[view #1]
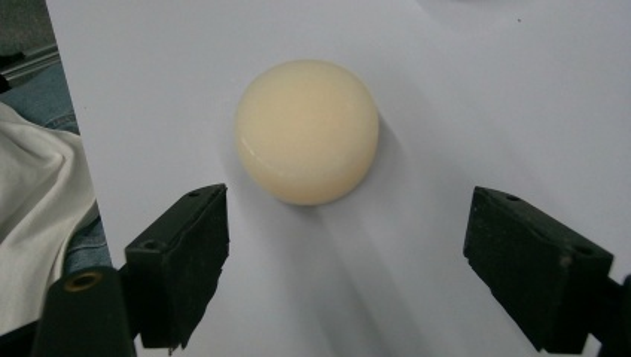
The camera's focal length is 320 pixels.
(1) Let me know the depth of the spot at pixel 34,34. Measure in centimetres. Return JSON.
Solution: {"answer_cm": 83.4}
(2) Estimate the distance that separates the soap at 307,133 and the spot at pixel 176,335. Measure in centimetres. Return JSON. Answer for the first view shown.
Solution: {"answer_cm": 8.4}
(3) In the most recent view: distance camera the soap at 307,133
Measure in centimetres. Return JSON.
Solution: {"answer_cm": 12.8}
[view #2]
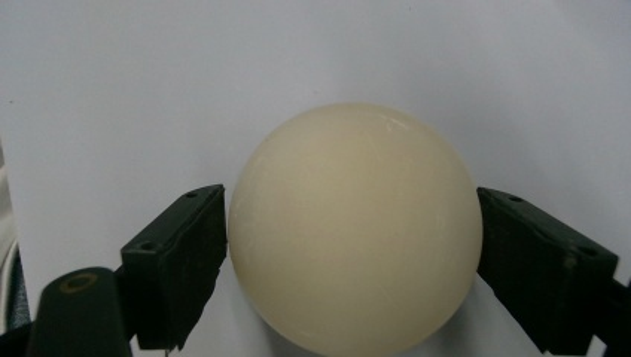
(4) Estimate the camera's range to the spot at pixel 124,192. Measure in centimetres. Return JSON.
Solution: {"answer_cm": 11.9}
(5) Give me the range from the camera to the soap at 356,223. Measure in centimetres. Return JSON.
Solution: {"answer_cm": 7.6}
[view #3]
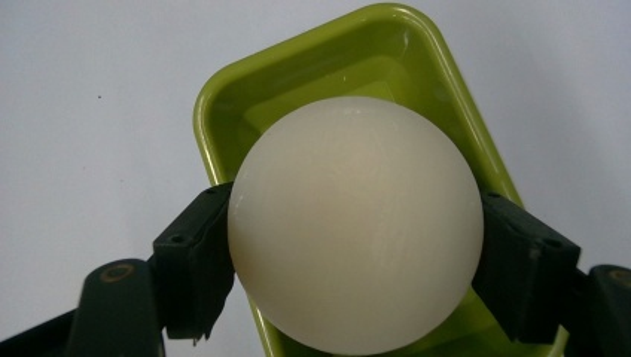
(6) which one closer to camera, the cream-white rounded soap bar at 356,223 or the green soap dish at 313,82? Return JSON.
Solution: {"answer": "cream-white rounded soap bar"}
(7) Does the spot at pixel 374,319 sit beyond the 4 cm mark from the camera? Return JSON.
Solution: {"answer": true}
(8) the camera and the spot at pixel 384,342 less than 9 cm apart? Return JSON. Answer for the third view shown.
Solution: {"answer": true}
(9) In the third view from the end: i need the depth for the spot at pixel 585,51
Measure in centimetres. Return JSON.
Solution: {"answer_cm": 17.5}
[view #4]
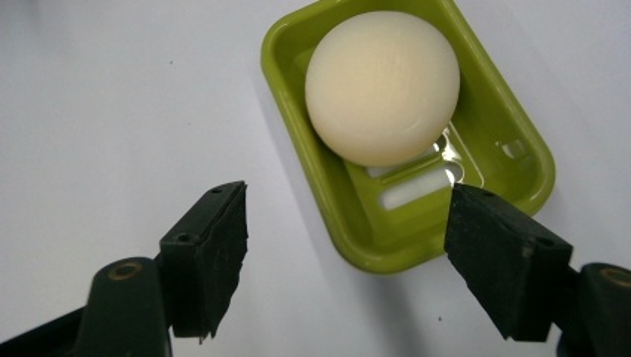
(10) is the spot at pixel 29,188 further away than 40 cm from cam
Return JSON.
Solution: {"answer": false}
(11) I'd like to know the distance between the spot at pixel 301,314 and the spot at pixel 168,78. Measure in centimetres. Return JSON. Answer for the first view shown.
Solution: {"answer_cm": 15.5}
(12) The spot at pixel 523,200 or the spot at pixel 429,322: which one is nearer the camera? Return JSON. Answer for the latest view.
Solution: {"answer": "spot at pixel 523,200"}
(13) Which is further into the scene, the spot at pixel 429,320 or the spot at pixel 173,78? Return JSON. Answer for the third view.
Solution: {"answer": "spot at pixel 173,78"}
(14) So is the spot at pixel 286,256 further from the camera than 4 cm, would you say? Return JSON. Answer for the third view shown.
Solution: {"answer": true}
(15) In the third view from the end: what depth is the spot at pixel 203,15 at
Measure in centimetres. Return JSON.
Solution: {"answer_cm": 13.2}
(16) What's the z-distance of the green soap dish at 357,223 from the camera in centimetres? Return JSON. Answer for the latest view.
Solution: {"answer_cm": 14.3}
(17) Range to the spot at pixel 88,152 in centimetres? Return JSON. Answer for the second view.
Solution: {"answer_cm": 12.3}
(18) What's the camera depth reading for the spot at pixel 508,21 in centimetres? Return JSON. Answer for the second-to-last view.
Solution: {"answer_cm": 14.1}
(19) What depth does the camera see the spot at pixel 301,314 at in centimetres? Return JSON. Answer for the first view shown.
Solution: {"answer_cm": 14.2}
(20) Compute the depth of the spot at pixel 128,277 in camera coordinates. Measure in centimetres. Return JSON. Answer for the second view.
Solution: {"answer_cm": 6.1}
